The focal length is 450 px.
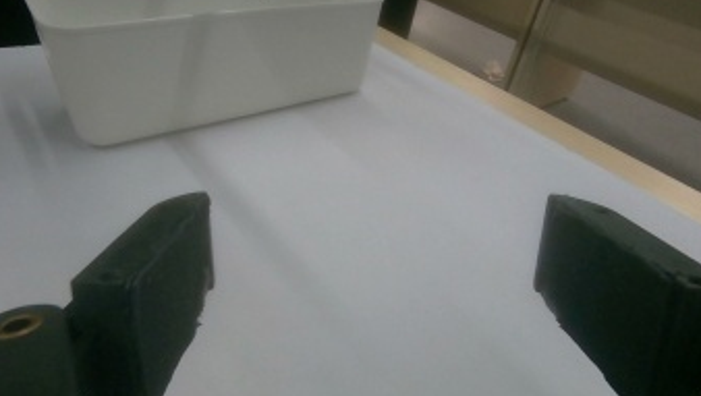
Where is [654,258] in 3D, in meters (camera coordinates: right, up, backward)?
(0.048, -0.009, -0.073)

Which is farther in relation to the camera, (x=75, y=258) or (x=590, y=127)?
(x=590, y=127)

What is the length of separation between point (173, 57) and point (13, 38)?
648 mm

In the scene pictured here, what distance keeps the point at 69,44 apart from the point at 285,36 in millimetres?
154

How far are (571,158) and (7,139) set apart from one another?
1.517 feet

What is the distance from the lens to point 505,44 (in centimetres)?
252.9

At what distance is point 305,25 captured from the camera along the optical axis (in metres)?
0.364

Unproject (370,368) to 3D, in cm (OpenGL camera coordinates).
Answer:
(0.9, -8.4, -22.4)

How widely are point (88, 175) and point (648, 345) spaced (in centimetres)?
32.7

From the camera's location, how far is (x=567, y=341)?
25.4cm

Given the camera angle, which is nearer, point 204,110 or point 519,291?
point 519,291

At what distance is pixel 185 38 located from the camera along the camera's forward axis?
311mm

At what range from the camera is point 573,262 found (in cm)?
8.9

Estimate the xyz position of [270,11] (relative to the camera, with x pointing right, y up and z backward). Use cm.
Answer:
(-6.1, 14.2, -33.8)

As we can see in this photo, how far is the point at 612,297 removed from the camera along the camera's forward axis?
7.9 cm

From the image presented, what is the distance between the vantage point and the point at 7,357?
53 millimetres

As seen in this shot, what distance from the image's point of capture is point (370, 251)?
0.939 ft

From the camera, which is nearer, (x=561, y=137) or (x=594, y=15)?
(x=561, y=137)

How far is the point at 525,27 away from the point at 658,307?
6.036 feet

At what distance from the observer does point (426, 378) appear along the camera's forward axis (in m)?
0.225

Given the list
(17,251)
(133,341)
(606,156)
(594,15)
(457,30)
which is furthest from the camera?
(457,30)

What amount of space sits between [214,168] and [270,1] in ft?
0.664

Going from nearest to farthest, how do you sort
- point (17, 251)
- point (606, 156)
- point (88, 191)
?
point (17, 251), point (88, 191), point (606, 156)
